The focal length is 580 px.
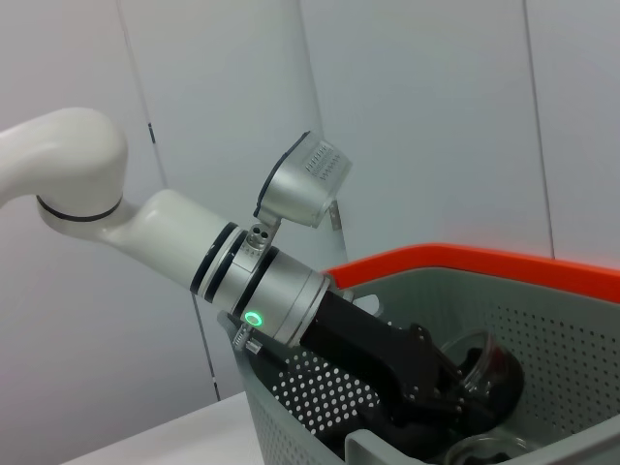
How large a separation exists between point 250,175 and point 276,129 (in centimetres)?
7.6

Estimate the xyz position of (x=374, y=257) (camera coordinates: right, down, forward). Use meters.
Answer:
(0.060, 0.021, 0.601)

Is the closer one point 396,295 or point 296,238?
point 396,295

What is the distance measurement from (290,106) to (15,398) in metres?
0.542

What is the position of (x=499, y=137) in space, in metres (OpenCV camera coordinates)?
(0.164, -0.089, 0.526)

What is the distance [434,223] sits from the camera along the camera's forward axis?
647 millimetres

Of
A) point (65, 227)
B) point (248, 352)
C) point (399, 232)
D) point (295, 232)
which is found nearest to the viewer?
point (65, 227)

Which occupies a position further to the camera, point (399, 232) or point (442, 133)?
point (399, 232)

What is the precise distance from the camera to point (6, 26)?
2.307 ft

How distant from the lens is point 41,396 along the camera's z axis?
796 millimetres

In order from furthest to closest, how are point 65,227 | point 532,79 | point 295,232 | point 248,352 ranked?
point 295,232
point 248,352
point 532,79
point 65,227

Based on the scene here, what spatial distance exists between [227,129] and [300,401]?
0.398 m

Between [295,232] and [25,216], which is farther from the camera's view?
[295,232]

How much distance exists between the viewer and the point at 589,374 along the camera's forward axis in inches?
18.94

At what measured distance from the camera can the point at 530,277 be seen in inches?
20.12

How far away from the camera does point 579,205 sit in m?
0.467

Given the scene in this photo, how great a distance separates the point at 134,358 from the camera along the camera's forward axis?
0.831 metres

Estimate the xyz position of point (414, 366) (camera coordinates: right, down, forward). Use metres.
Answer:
(0.073, 0.096, 0.435)

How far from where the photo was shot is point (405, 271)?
1.980ft

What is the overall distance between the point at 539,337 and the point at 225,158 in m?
0.482

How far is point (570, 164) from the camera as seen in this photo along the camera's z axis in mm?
465

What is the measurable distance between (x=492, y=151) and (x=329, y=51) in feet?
0.982

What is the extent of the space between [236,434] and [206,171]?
34.8cm
